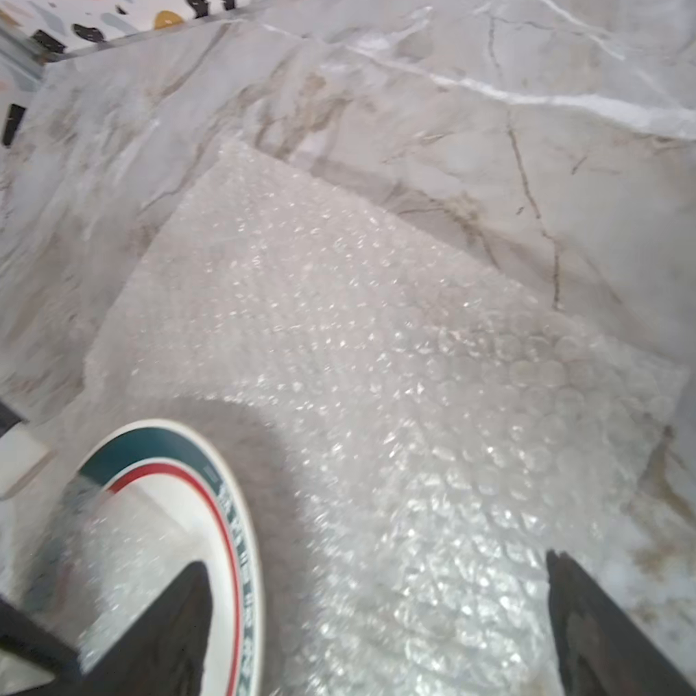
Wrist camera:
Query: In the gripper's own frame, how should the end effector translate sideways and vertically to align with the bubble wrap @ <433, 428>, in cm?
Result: right by 2.1cm, down by 3.6cm
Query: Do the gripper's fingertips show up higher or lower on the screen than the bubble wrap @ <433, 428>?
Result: lower
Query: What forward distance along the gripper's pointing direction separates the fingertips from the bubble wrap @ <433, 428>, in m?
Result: 0.092m
